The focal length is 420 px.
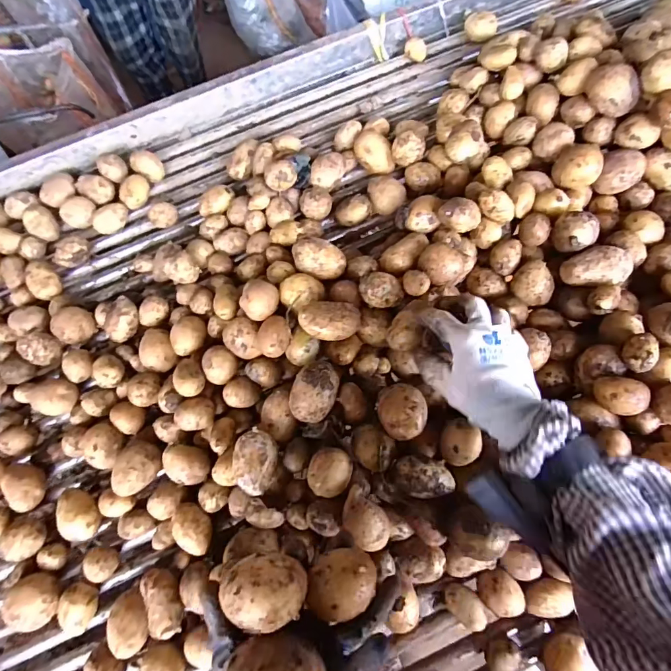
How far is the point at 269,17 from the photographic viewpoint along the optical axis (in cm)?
163.4

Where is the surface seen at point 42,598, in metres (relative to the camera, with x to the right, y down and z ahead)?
(-0.317, 0.284, 0.459)

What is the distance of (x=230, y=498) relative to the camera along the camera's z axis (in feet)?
1.60

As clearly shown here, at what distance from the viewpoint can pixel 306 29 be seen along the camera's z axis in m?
1.71

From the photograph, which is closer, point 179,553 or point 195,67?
point 179,553

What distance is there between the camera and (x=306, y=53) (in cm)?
69.0

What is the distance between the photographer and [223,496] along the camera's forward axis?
48.7 cm

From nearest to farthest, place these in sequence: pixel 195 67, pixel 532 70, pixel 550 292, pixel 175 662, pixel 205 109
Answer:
1. pixel 175 662
2. pixel 550 292
3. pixel 532 70
4. pixel 205 109
5. pixel 195 67

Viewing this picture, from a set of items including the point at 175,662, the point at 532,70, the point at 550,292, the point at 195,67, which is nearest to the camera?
the point at 175,662

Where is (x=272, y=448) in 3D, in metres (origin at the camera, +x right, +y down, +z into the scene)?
(-0.068, 0.122, 0.458)

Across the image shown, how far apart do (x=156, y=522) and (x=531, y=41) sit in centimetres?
80.6

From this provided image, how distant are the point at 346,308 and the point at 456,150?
0.28m

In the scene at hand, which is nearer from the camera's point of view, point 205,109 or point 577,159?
point 577,159

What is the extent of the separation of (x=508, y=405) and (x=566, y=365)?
7.32 inches

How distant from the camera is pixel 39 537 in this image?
49.0 centimetres

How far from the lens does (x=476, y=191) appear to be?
1.793 feet

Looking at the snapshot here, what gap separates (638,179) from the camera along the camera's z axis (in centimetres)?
53.8

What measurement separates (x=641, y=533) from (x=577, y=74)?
563 mm

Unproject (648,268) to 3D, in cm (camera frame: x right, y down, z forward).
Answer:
(37.5, -8.0, 50.7)

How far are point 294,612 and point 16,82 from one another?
1419mm

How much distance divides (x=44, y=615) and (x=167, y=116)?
0.68 m

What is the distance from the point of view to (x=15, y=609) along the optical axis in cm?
45.1
